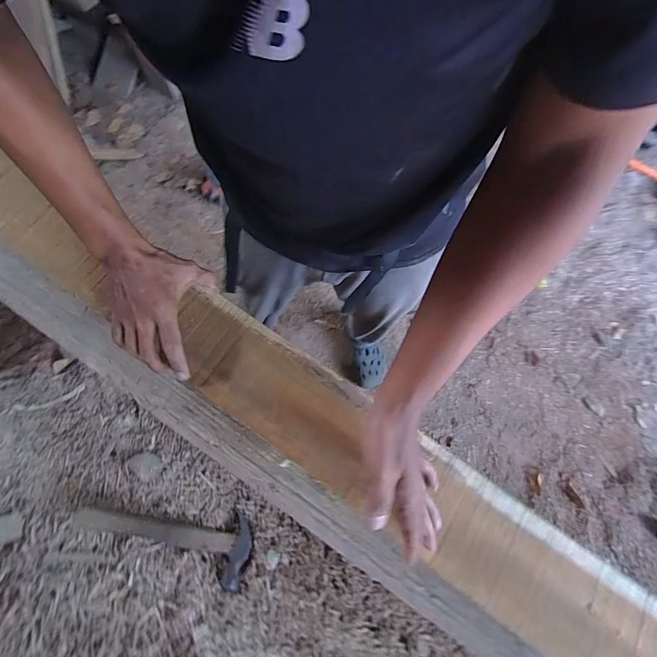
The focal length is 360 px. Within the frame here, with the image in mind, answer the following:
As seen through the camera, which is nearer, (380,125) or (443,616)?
(380,125)

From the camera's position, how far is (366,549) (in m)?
0.474

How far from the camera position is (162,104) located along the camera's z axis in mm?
1582

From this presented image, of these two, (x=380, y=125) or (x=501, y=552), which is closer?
(x=380, y=125)

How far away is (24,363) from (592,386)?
1.695 meters

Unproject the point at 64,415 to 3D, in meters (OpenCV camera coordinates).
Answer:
(-0.457, 0.149, 0.605)

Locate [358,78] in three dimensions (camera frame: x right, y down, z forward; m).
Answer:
(0.014, -0.125, 0.175)

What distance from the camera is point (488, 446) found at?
49.66 inches

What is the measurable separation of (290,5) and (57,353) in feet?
2.377

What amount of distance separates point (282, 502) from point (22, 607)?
0.380 meters

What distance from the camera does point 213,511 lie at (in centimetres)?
57.8

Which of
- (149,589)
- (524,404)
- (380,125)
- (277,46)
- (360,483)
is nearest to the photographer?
(277,46)

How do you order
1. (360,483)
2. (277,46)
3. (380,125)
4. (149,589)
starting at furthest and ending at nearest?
(149,589)
(360,483)
(380,125)
(277,46)

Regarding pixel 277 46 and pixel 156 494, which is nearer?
pixel 277 46

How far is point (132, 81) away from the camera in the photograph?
1551 millimetres

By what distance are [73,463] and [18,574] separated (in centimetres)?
15.0

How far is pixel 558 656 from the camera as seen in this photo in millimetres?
407

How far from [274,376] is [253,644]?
383mm

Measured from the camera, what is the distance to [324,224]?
363 mm

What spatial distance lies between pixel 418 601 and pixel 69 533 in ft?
1.678

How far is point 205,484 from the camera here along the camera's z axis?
0.590 m

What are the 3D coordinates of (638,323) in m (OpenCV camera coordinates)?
(1.208, -0.024, 1.487)

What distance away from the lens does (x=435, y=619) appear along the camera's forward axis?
0.470 m
